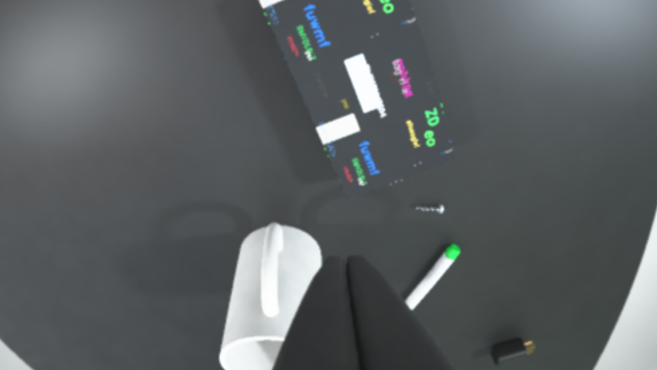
Question: camera image wise should i go up or down to be aiming at the mug
Answer: down

Question: camera image wise should i go up or down to be aiming at the charger
Answer: down

Question: camera image wise should i go up or down to be aiming at the marker
Answer: down

Question: Gripper needs to go left or right to reach the bolt?
Answer: right

Question: Along the approach axis only, how far from the fingertips to the charger?
Answer: about 0.134 metres

